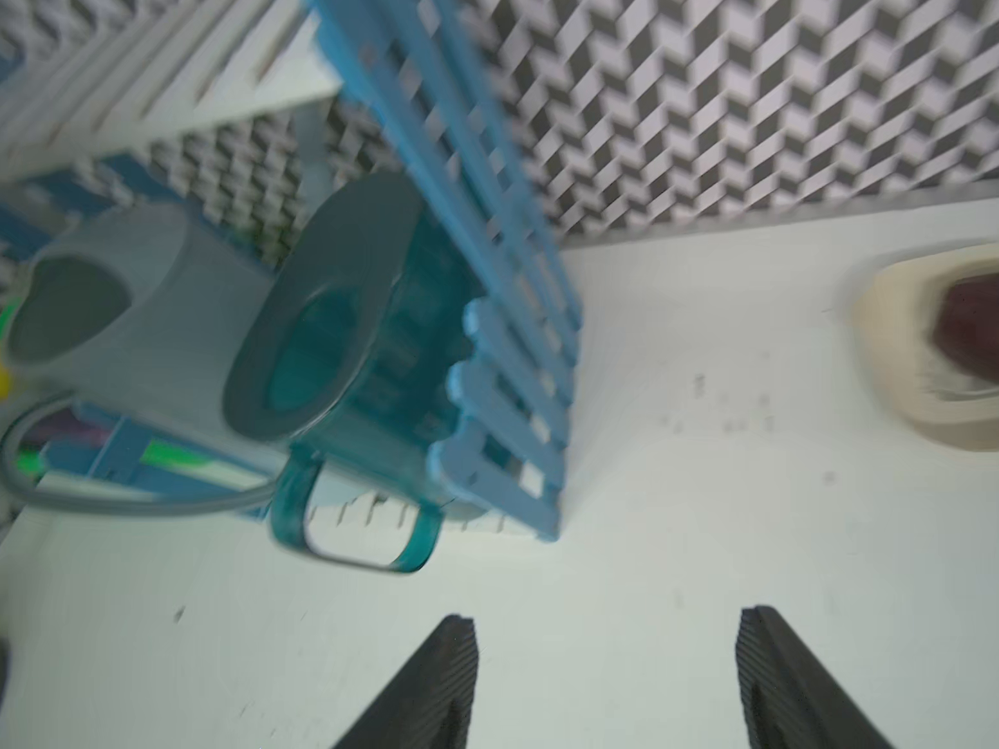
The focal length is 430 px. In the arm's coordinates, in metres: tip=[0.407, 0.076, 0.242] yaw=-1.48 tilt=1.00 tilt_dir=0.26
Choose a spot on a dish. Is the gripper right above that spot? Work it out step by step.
Dish: at (995, 406)
Where the gripper would land: (648, 633)
Offset right in the picture: about 0.249 m
Offset up in the picture: about 0.130 m
Picture right, in the arm's axes = (cos(yaw), sin(yaw)) = (cos(-1.48), sin(-1.48)) = (0.091, -0.996)
Picture up, in the arm's axes = (-sin(yaw), cos(yaw)) = (0.996, 0.091)
Move = offset right * picture right + offset up * picture up = 0.249 * (0.091, -0.996) + 0.130 * (0.996, 0.091) = (0.152, -0.236) m
New position = tip + move = (0.407, 0.076) + (0.152, -0.236) = (0.559, -0.160) m
Distance to move = sqrt(0.152^2 + (-0.236)^2) = 0.281 m
Lined up (within 0.02 m)? 0.281 >= 0.02, so no
